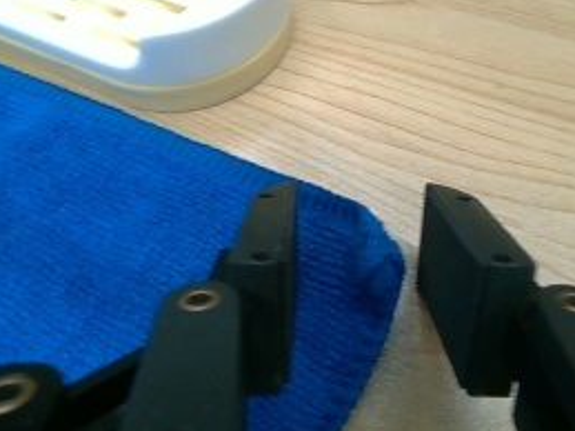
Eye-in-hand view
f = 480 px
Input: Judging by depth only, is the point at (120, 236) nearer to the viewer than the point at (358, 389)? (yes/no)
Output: no
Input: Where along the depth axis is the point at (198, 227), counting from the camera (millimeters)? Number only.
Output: 107
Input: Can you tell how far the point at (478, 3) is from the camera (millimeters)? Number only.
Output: 149
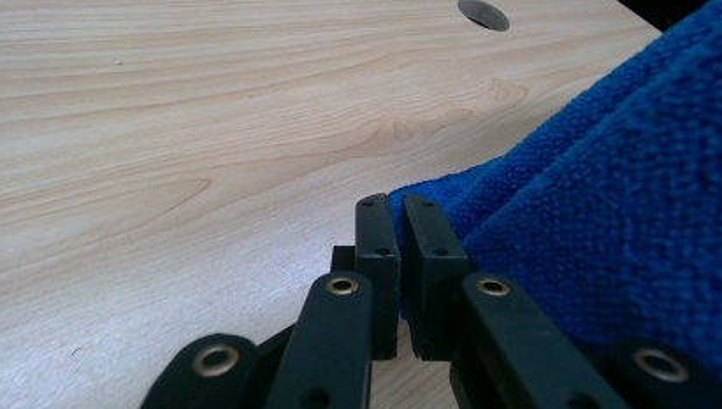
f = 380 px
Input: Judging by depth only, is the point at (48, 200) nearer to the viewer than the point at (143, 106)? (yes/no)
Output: yes
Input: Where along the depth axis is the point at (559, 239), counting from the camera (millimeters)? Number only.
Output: 87
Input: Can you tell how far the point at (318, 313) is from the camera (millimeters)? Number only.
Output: 62
